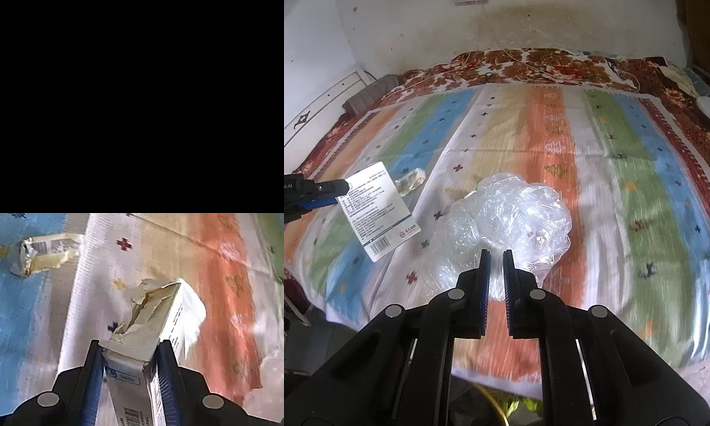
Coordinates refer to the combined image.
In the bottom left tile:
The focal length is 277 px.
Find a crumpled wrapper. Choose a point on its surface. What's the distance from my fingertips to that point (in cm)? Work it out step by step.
Where the fingertips would meet: at (129, 355), depth ≈ 13.1 cm
Crumpled wrapper: at (47, 253), depth ≈ 28.0 cm
Ahead = object depth − fingertip depth = 28.0 − 13.1 = 14.9 cm
Right of the fingertips ≈ -8.6 cm
Down from the fingertips ≈ -6.6 cm
Straight-line distance = √(ahead² + right² + down²) = √(14.9² + (-8.6)² + (-6.6)²) = 18.4 cm
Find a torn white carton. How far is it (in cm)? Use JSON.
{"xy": [148, 340], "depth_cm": 12.0}
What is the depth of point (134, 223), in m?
0.384
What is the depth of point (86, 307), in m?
0.293
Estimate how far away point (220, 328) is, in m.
0.366
